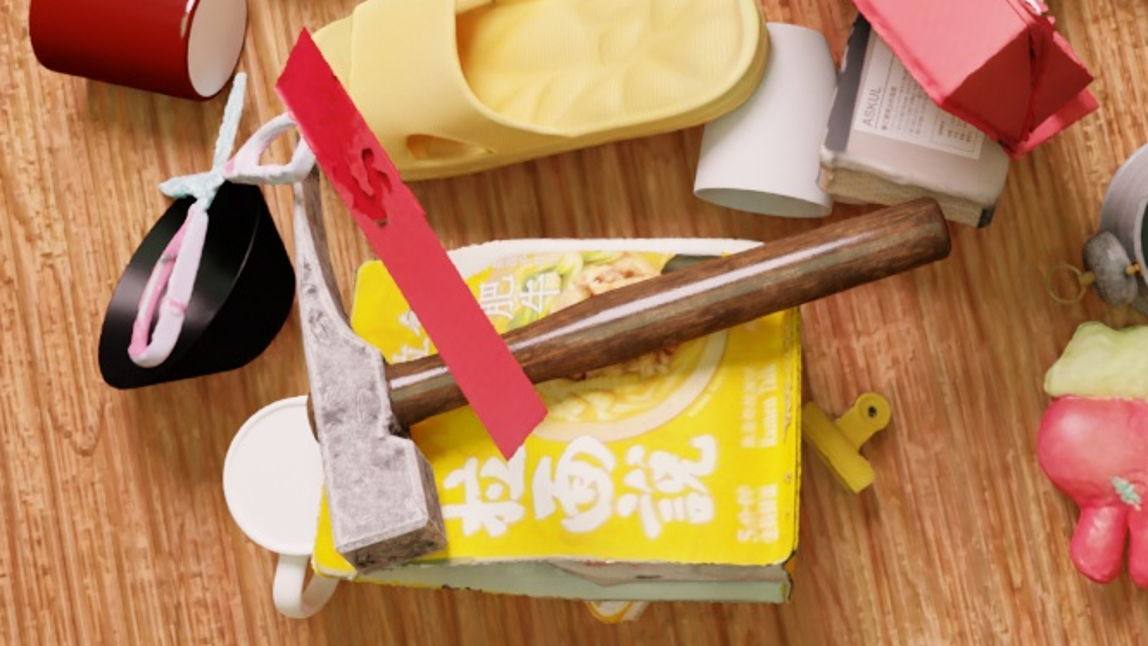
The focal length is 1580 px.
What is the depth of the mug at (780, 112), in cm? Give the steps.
Edges: (771, 23), (769, 216)
True size parallel to the image plane ~ 10.1 cm
Size in the image = sqrt((771 - 769)**2 + (216 - 23)**2) = 193 px
Distance = focal length * true size / size in the image = 1580 * 10.1 / 193 = 82.7 cm
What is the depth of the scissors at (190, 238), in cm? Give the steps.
Edges: (292, 114), (127, 354)
True size parallel to the image plane ~ 14.4 cm
Size in the image = sqrt((292 - 127)**2 + (354 - 114)**2) = 291 px
Distance = focal length * true size / size in the image = 1580 * 14.4 / 291 = 78.2 cm
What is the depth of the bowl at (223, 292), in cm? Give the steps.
Edges: (223, 184), (222, 372)
True size parallel to the image plane ~ 9.6 cm
Size in the image = sqrt((223 - 222)**2 + (372 - 184)**2) = 188 px
Distance = focal length * true size / size in the image = 1580 * 9.6 / 188 = 80.7 cm
